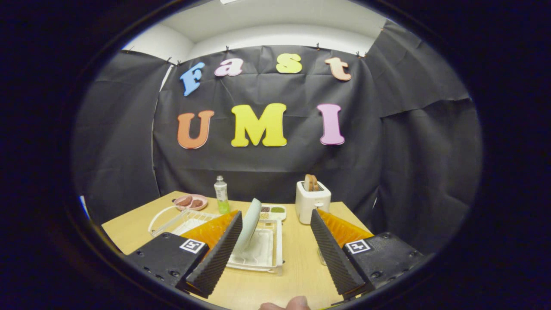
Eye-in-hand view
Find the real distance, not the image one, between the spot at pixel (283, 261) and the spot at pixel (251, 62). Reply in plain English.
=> From the spot at pixel (283, 261) to the spot at pixel (251, 62) it is 122.6 cm.
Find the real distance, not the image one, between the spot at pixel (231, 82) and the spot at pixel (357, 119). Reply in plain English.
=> From the spot at pixel (231, 82) to the spot at pixel (357, 119) it is 90.7 cm.
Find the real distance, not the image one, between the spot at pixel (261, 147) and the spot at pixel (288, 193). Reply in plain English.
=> From the spot at pixel (261, 147) to the spot at pixel (288, 193) it is 36.4 cm.
